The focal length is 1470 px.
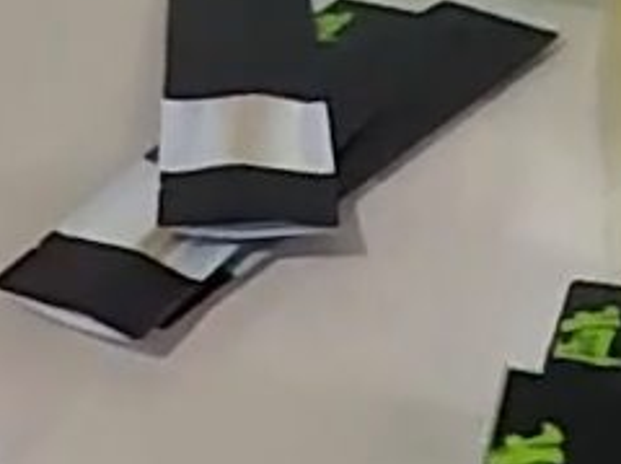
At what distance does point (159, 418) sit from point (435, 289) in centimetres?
12.3

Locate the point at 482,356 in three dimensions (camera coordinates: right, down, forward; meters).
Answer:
(0.067, 0.048, 0.571)

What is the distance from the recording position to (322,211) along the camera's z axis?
0.633m

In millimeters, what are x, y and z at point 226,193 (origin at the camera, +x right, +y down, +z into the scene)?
(-35, -17, 623)

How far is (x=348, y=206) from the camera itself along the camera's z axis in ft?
2.080

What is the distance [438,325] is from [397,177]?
0.292ft

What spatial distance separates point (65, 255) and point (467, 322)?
0.540ft

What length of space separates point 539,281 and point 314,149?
5.77 inches

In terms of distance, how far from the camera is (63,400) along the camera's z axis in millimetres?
553

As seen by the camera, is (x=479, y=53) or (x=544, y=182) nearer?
(x=544, y=182)

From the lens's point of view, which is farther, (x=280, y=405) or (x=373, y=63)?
(x=373, y=63)

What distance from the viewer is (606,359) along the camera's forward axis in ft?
1.586

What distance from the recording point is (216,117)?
681mm

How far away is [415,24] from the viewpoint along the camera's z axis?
2.458 ft

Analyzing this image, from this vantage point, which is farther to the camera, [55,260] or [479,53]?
[479,53]

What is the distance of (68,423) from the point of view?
0.544 meters

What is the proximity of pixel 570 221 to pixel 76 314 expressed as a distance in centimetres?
20.5

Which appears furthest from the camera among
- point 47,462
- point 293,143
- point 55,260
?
point 293,143

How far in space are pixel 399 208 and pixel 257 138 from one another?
94 mm

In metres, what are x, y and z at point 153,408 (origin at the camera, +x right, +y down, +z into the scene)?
(-0.058, 0.065, 0.554)

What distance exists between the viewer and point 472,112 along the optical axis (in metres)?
0.683

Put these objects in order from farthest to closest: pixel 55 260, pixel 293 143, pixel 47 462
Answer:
pixel 293 143 → pixel 55 260 → pixel 47 462

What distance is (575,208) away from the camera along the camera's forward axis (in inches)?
24.12
